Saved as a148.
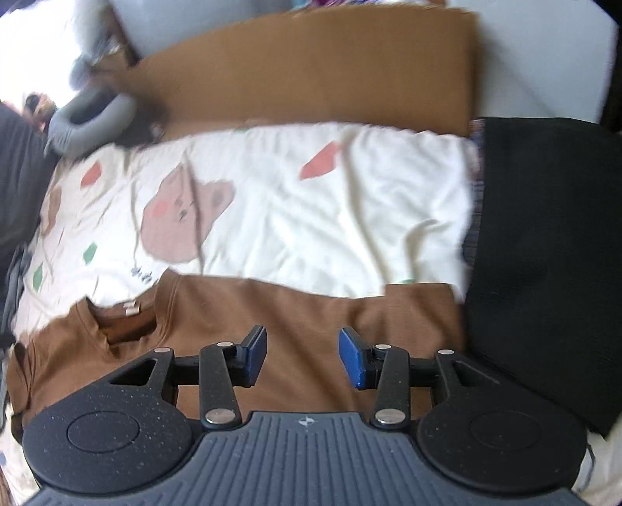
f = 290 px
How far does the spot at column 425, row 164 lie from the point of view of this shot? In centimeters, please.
32.0

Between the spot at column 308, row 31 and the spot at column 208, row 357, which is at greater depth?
spot at column 308, row 31

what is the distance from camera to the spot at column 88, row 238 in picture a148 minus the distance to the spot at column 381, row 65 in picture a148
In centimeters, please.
12.3

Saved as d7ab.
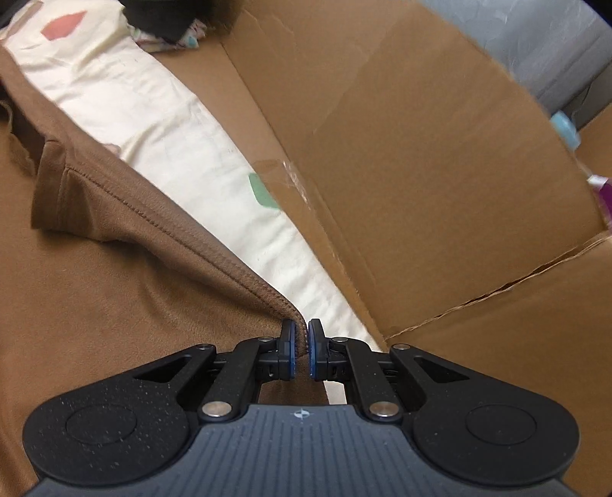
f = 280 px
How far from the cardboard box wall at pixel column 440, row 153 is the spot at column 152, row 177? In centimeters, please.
21.2

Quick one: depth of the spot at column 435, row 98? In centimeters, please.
15.5

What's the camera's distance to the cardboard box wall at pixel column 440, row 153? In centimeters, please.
16.3

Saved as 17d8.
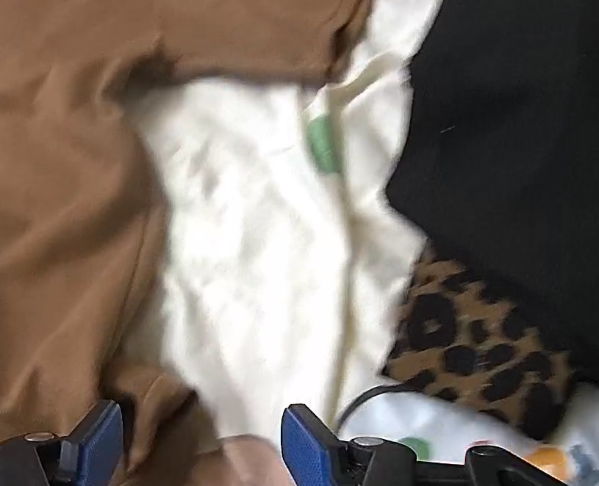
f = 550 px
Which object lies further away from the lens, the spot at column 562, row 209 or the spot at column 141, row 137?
spot at column 141, row 137

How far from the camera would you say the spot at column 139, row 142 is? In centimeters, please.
32.3

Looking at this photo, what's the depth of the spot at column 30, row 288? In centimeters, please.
27.7

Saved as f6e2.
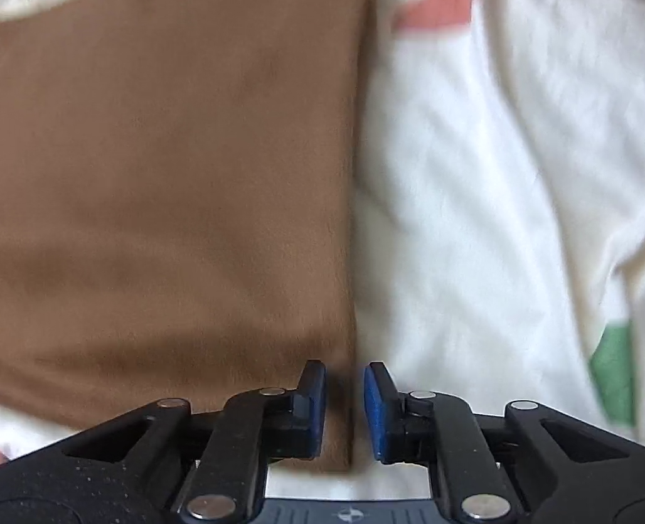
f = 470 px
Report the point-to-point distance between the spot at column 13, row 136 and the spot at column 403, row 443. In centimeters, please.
32.3

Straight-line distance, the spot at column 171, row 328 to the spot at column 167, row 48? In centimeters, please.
17.8

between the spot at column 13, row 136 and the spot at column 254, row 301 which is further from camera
spot at column 13, row 136

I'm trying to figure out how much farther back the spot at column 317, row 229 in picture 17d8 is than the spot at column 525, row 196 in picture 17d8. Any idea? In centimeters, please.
6.3

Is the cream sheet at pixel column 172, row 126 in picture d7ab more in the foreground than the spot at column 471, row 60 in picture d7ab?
no

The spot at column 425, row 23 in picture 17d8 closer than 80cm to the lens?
yes

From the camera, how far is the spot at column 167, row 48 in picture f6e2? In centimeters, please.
25.8

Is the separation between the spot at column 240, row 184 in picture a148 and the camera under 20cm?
no

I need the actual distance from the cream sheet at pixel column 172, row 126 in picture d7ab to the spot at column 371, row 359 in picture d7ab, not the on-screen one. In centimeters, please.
25.3

